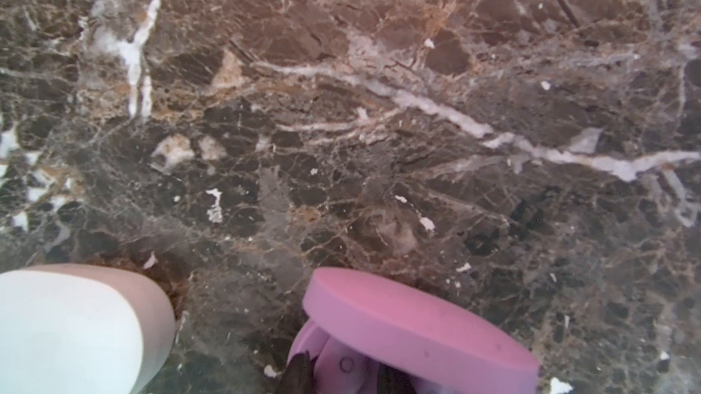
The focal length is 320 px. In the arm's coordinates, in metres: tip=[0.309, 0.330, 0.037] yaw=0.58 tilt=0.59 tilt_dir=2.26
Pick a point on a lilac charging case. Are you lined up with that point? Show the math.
Lilac charging case: at (408, 329)
Where the gripper would land: (338, 370)
Offset right in the picture ≈ 0.017 m
Offset up in the picture ≈ 0.019 m
Picture right, in the arm's axes = (cos(yaw), sin(yaw)) = (cos(0.58), sin(0.58)) = (0.836, 0.548)
Picture up, in the arm's axes = (-sin(yaw), cos(yaw)) = (-0.548, 0.836)
Move = offset right × picture right + offset up × picture up = 0.017 × (0.836, 0.548) + 0.019 × (-0.548, 0.836) = (0.004, 0.025) m
Goal = tip + move = (0.309, 0.330) + (0.004, 0.025) = (0.313, 0.355) m
Length of the move = √(0.004² + 0.025²) = 0.025 m
Lined up (within 0.02 m)? 0.025 ≥ 0.02, so no
